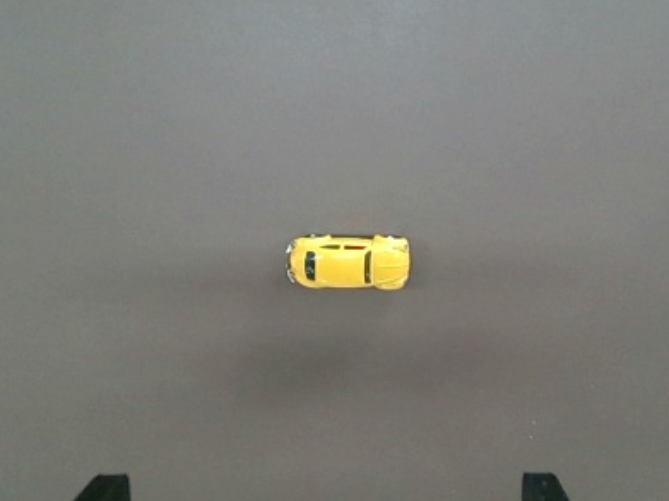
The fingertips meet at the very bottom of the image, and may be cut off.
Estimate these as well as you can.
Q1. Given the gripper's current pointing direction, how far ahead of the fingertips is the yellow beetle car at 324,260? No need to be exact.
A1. In the pointing direction, the distance still to close between the jaws and the yellow beetle car at 324,260 is 41 centimeters.

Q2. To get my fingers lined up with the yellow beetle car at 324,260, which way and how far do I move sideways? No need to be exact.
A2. In the left-right direction, the yellow beetle car at 324,260 is displaced from the claw by 3 centimeters to the left.

